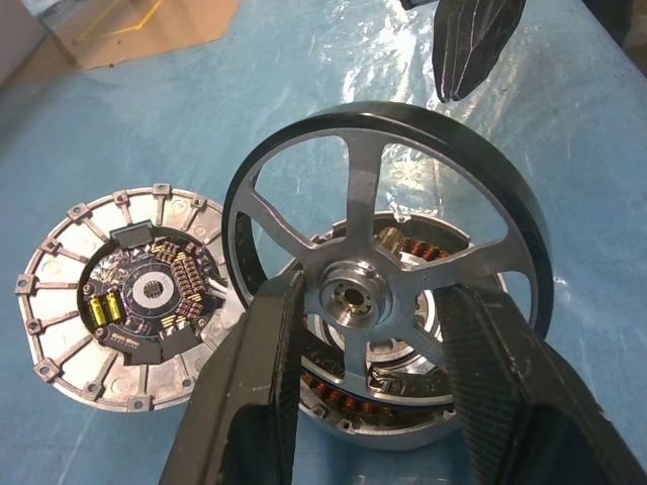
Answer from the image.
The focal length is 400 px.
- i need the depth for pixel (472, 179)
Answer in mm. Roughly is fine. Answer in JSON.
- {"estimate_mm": 81}
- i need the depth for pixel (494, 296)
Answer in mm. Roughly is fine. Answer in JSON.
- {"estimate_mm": 79}
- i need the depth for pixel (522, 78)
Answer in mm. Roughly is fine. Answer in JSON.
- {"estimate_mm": 287}
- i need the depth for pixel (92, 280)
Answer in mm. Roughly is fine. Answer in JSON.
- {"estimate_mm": 159}
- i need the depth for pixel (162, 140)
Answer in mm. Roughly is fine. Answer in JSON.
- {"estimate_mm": 362}
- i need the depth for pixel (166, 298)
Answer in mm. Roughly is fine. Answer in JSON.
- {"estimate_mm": 161}
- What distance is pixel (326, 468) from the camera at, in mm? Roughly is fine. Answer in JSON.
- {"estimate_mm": 158}
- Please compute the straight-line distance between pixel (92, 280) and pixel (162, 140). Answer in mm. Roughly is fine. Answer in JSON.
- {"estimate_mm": 239}
